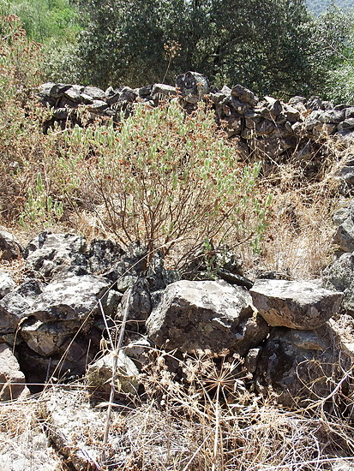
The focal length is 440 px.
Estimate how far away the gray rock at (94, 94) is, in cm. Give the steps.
Edges: (84, 87), (105, 98)
True span ~ 38.3 cm
Span in the image = sqrt((105 - 84)**2 + (98 - 87)**2) = 24 px
Depth = focal length * true span / span in the image = 440 * 38.3 / 24 = 702.2 cm
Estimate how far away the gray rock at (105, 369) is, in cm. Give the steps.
Edges: (85, 375), (139, 375)
True span ~ 28.0 cm
Span in the image = 139 - 85 = 54 px
Depth = focal length * true span / span in the image = 440 * 28.0 / 54 = 228.1 cm
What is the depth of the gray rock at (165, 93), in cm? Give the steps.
Edges: (151, 92), (177, 92)
True span ~ 37.6 cm
Span in the image = 177 - 151 = 26 px
Depth = focal length * true span / span in the image = 440 * 37.6 / 26 = 636.3 cm
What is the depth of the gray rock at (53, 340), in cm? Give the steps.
Edges: (19, 330), (78, 331)
True span ~ 33.3 cm
Span in the image = sqrt((78 - 19)**2 + (331 - 330)**2) = 59 px
Depth = focal length * true span / span in the image = 440 * 33.3 / 59 = 248.3 cm
